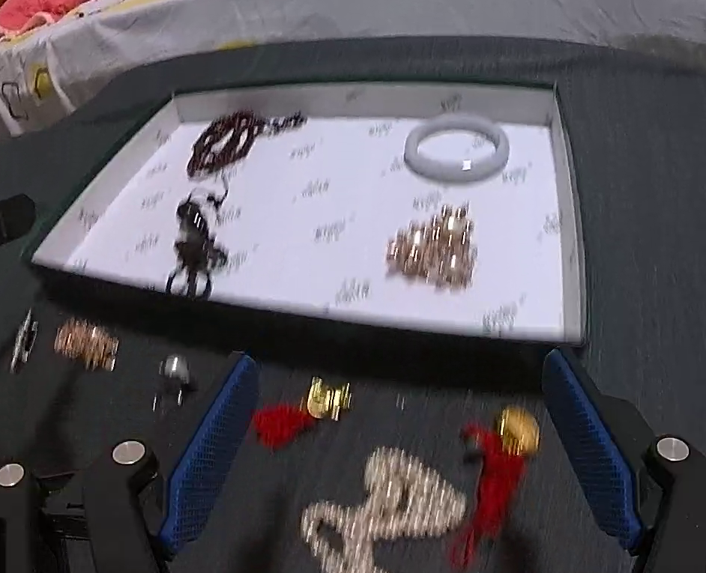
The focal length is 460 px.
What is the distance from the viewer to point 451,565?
14.0cm

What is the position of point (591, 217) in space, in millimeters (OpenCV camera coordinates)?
(136, -37, 235)

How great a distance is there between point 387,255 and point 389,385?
0.241 feet

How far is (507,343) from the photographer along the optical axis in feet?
0.523

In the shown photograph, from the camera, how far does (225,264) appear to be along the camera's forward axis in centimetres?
25.4

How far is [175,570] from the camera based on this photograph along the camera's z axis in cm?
15.1

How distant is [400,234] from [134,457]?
6.77 inches

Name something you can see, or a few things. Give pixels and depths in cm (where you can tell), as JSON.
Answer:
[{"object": "silver ring", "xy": [174, 371]}, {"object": "white bangle", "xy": [455, 147]}, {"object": "gold chain", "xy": [432, 248]}, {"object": "black cord pendant", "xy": [192, 233]}, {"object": "white-lined tray", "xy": [567, 203], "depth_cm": 21.6}, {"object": "dark red bead string", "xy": [226, 139]}]

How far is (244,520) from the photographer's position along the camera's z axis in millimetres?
163

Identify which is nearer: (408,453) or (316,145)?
(408,453)

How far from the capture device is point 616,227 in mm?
226

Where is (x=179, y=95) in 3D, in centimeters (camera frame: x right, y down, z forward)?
(-15.9, -16.5, 36.4)

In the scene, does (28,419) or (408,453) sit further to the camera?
(28,419)

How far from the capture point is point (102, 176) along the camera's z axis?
308 mm

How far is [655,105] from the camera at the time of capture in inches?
12.34

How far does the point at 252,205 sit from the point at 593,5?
1.394 feet

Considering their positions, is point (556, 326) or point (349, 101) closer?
point (556, 326)

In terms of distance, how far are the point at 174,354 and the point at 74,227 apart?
0.149 metres
